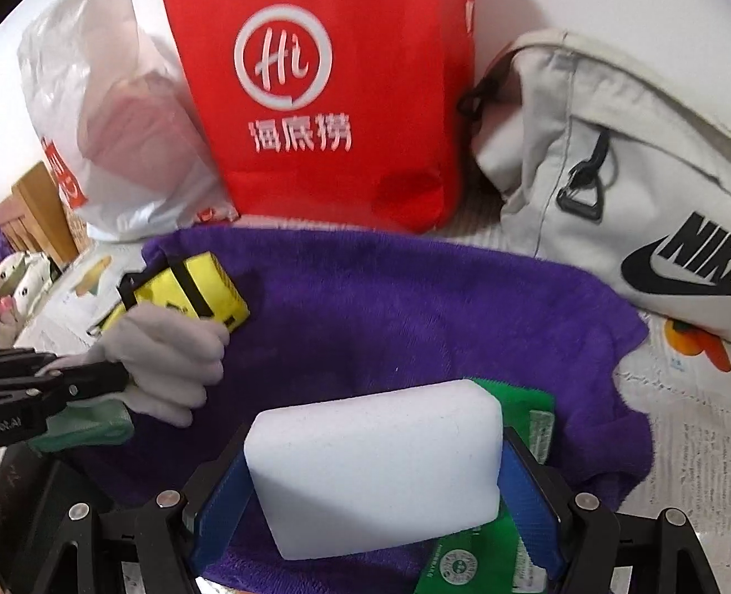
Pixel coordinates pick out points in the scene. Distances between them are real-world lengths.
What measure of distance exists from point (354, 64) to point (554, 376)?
23.0cm

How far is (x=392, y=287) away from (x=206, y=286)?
13.0 centimetres

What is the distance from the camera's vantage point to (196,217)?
1.098 ft

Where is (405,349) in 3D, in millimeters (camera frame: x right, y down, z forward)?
(24, 31, 201)

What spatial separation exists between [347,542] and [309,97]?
0.856 feet

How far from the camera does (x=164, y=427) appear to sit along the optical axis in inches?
7.04

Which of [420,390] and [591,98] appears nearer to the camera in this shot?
[420,390]

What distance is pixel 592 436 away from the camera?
117 millimetres

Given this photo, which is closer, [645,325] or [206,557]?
[206,557]

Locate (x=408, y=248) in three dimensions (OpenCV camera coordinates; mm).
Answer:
(28, -31, 220)

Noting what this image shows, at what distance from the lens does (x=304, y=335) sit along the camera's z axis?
0.217 meters

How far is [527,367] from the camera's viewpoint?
0.590 ft

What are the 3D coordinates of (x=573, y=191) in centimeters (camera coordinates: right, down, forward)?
(13.4, -7.4, 18.8)

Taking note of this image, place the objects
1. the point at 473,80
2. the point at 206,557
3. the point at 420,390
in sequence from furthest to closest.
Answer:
the point at 473,80, the point at 420,390, the point at 206,557

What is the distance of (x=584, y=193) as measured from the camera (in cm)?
18.2

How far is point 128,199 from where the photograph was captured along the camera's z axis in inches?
11.24

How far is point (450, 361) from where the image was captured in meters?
0.191

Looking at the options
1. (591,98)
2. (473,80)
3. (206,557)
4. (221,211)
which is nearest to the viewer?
(206,557)

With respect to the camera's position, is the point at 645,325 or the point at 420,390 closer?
the point at 420,390

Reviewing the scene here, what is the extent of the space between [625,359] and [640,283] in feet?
0.181

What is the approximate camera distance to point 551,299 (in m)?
0.187

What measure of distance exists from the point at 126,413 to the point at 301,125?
8.96 inches

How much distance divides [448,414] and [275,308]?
17.0 cm
